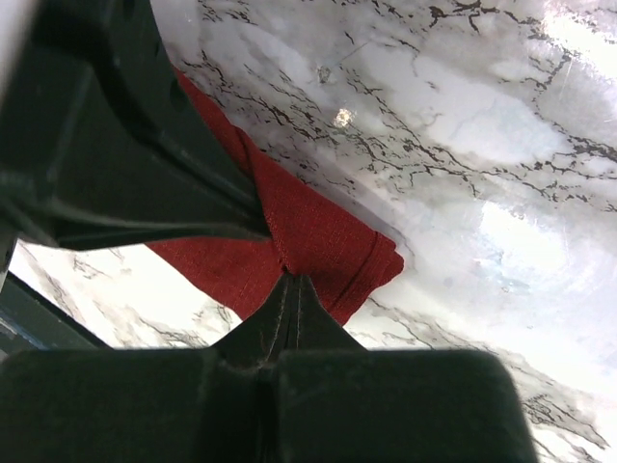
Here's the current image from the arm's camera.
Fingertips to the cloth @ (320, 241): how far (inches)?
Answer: 0.8 inches
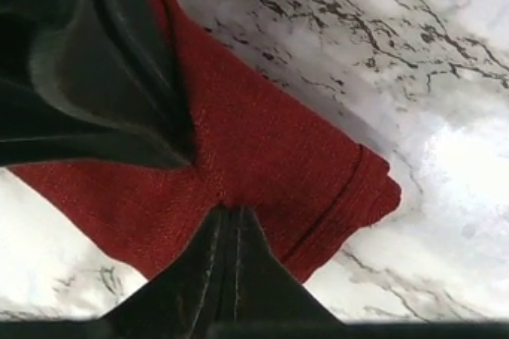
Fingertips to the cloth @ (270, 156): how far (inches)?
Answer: 0.8 inches
